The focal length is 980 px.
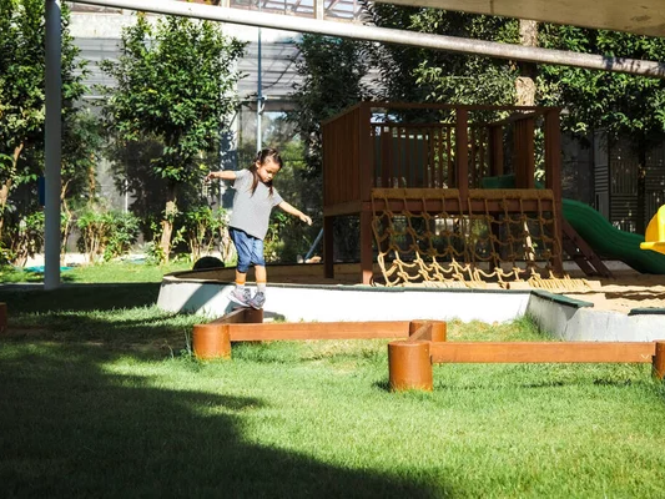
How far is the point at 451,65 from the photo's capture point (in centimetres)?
1875

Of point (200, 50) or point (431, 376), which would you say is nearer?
point (431, 376)

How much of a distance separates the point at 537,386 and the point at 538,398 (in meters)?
0.52

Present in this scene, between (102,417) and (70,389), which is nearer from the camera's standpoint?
(102,417)

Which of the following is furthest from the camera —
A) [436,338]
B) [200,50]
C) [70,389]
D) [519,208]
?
[200,50]

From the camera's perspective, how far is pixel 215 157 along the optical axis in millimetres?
21812

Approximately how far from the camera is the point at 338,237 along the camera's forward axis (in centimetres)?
2062

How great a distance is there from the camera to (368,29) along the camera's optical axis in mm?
9670

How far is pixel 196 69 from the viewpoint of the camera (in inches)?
805

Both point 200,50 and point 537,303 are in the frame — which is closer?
point 537,303

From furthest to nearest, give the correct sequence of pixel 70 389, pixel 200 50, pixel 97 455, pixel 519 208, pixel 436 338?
pixel 200 50 > pixel 519 208 > pixel 436 338 > pixel 70 389 > pixel 97 455

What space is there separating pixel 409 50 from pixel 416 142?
23.6 feet

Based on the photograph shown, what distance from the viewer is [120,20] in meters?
22.5

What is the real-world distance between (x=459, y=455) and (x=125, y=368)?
3223mm

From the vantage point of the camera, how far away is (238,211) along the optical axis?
8.59 metres

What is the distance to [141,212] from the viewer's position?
21.7 metres

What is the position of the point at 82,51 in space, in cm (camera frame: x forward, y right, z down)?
(2213, -563, -446)

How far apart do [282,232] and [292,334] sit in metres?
14.7

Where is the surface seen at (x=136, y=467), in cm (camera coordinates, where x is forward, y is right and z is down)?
(363, -73, 81)

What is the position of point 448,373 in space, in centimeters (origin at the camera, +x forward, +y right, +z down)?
(608, 72, 77)

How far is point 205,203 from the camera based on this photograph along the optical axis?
21735mm

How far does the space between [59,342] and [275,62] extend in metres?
15.5

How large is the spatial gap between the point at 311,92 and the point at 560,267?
972 cm
